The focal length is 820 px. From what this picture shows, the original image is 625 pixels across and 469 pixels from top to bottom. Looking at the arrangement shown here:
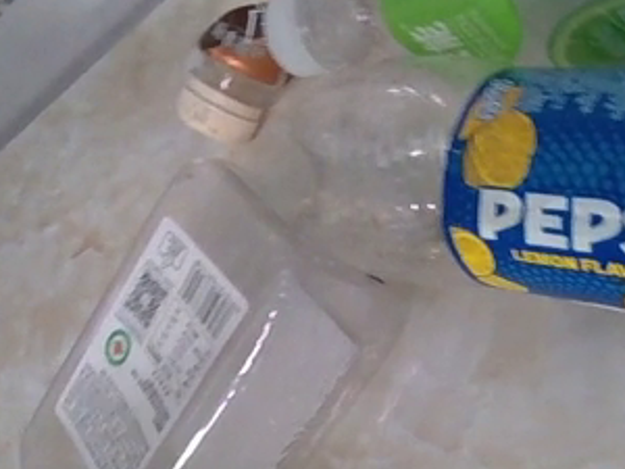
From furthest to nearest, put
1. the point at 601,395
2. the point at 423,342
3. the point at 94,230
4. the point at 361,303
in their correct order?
1. the point at 94,230
2. the point at 361,303
3. the point at 423,342
4. the point at 601,395

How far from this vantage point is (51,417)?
0.974 feet

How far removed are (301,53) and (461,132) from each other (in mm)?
110

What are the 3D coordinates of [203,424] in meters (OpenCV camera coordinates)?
(-0.033, 0.057, 0.245)

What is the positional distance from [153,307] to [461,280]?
103mm

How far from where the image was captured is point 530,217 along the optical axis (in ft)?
0.60

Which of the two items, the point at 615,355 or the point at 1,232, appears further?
the point at 1,232

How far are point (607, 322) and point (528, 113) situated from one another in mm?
69

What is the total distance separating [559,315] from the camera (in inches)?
9.12

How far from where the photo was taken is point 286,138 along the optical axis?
342 mm

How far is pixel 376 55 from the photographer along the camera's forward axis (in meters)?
0.26

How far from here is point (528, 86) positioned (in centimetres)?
19.6

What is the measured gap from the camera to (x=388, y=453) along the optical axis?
0.26 metres

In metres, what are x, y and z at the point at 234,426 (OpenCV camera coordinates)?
(-0.024, 0.059, 0.247)

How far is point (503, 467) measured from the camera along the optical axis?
0.743ft

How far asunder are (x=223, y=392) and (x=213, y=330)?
2.1 cm

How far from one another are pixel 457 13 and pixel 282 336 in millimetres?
103

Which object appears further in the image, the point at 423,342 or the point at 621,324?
the point at 423,342

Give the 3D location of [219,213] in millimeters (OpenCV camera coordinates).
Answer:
(-29, -6, 267)

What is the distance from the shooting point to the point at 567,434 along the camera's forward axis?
217 mm

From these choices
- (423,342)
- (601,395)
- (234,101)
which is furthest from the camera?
(234,101)

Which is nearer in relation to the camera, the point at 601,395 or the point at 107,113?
the point at 601,395

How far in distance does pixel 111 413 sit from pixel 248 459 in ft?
0.17
